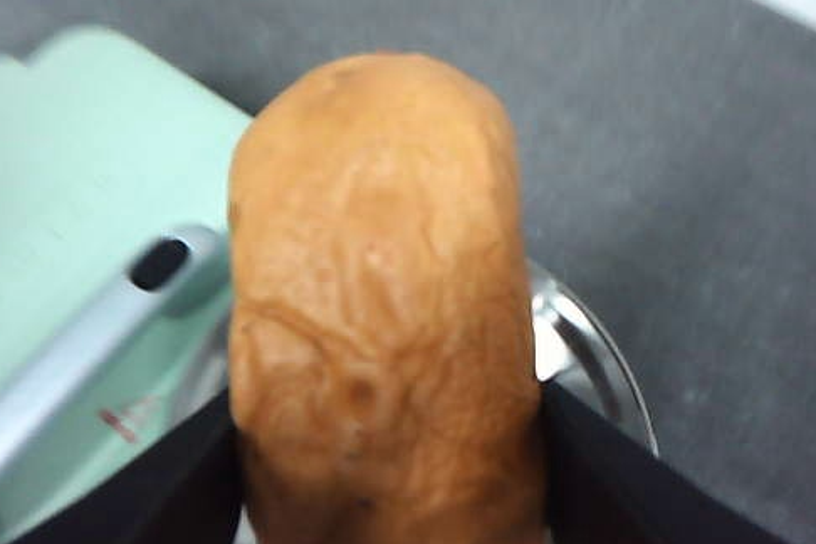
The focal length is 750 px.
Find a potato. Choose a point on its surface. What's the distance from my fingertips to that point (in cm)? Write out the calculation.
Where the fingertips would meet: at (395, 407), depth ≈ 12.3 cm
Potato: at (387, 328), depth ≈ 9.9 cm
Forward = object depth - fingertip depth = 9.9 - 12.3 = -2.4 cm
Right of the fingertips ≈ -0.1 cm
Down from the fingertips ≈ -1.6 cm
Distance = √(forward² + right² + down²) = √((-2.4)² + (-0.1)² + (-1.6)²) = 2.9 cm
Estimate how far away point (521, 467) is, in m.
0.106
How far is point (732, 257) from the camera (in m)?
0.423
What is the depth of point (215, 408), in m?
0.110
